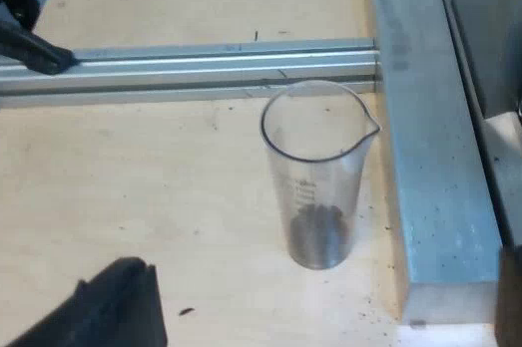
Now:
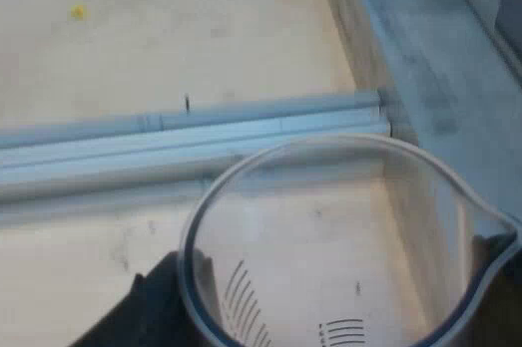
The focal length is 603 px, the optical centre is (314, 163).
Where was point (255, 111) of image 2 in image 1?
[295, 46]
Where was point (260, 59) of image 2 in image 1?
[305, 9]
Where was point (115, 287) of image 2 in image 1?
[211, 139]
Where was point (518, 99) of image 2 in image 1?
[448, 53]
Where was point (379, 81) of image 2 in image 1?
[374, 33]
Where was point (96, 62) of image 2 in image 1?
[198, 3]
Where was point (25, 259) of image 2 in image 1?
[160, 122]
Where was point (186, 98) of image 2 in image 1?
[256, 32]
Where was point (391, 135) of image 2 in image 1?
[375, 68]
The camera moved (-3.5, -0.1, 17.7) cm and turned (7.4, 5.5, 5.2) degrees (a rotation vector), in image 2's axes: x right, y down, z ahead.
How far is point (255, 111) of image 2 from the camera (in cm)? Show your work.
Same point in image 1: (295, 46)
Lens distortion: small
With the camera's turn undone = (295, 46) rotated by (-7.4, -5.5, -5.2) degrees = (231, 129)
Parallax in x = 231 − 255 = -24 px
Pixels from centre = 231 − 314 = -83 px
Depth = (focal length × move right − pixels from centre × move ahead) / parallax = (603 × (-3.5) − (-83) × 17.7) / (-24) = (-2110.5 − (-1469.1)) / (-24) = -641.4 / (-24) = 26.7 cm
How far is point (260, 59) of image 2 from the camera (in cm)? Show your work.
Same point in image 1: (305, 9)
Lens distortion: small
With the camera's turn undone = (305, 9) rotated by (-7.4, -5.5, -5.2) degrees = (238, 93)
Parallax in y = 93 − 59 = 34 px
Pixels from centre = 93 − 163 = -70 px
Depth = (focal length × move down − pixels from centre × move ahead) / parallax = (603 × (-0.1) − (-70) × 17.7) / 34 = (-60.3 − (-1239)) / 34 = 1178.7 / 34 = 34.7 cm
